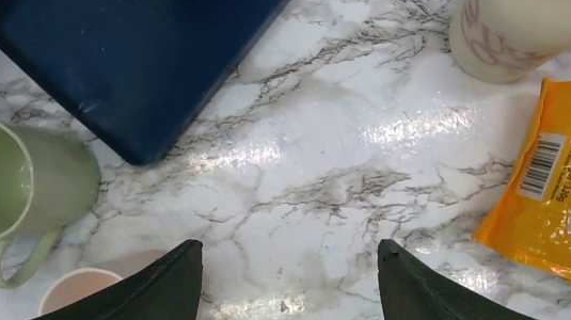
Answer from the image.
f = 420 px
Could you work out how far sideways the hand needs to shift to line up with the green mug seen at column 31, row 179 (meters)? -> 0.183 m to the left.
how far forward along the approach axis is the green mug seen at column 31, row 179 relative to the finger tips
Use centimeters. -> 11.4 cm.
